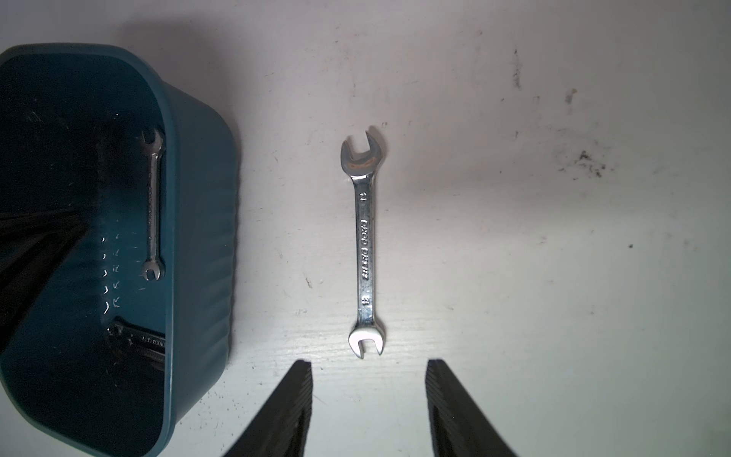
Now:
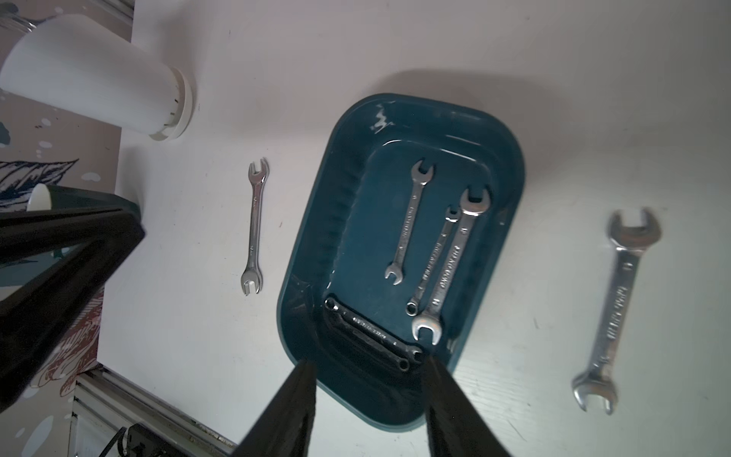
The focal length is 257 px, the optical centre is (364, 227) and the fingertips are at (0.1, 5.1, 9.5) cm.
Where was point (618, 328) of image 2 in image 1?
[369, 264]
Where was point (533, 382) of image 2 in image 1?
[321, 344]
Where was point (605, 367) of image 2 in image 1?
[368, 308]
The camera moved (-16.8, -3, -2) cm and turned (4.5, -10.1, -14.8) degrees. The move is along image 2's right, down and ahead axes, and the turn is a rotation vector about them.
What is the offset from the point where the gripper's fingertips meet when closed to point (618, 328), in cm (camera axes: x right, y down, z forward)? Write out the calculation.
Match in image 1: (369, 264)
Lens distortion: small
Without the rotation = (369, 264) rotated by (-4.5, 10.1, 14.8) degrees = (402, 291)
Disparity in x = 402 − 618 = -216 px
Pixels from centre = 402 − 364 = 38 px
Depth = (focal length × move right − pixels from centre × move ahead) ÷ disparity = (257 × (-16.8) − 38 × (-2)) ÷ (-216) = (-4317.6 − (-76)) ÷ (-216) = -4241.6 ÷ (-216) = 19.6 cm
Right of the camera ≈ 19.5 cm
Down from the camera ≈ 7.3 cm
From the fingertips = (right, down, depth) − fingertips = (19.5, 7.3, 19.6) − (0.1, 5.1, 9.5) = (19.4, 2.2, 10.1) cm
Would the fingertips close on that exact spot? no
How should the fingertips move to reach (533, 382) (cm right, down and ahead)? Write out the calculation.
Match in image 1: (321, 344)
Lens distortion: small
Without the rotation = (321, 344) rotated by (-4.5, 10.1, 14.8) degrees = (334, 356)
Disparity in x = 334 − 533 = -199 px
Pixels from centre = 334 − 364 = -30 px
Depth = (focal length × move right − pixels from centre × move ahead) ÷ disparity = (257 × (-16.8) − (-30) × (-2)) ÷ (-199) = (-4317.6 − 60) ÷ (-199) = -4377.6 ÷ (-199) = 22.0 cm
Right of the camera ≈ 14.5 cm
Down from the camera ≈ 12.5 cm
From the fingertips = (right, down, depth) − fingertips = (14.5, 12.5, 22.0) − (0.1, 5.1, 9.5) = (14.4, 7.4, 12.5) cm
Would the fingertips close on that exact spot? no
